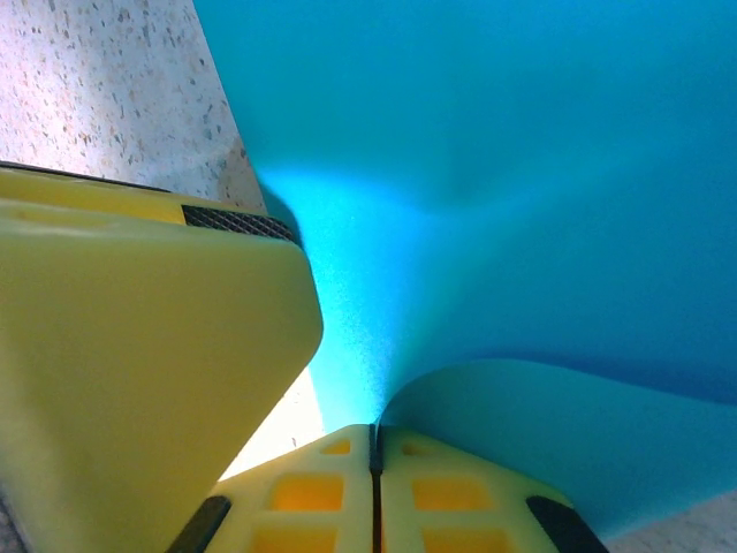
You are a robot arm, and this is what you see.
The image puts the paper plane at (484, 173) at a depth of 6 centimeters.
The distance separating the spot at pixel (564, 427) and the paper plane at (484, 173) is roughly 4 centimeters.
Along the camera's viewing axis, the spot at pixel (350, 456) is 8 centimeters out.
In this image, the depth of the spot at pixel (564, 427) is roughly 7 centimeters.
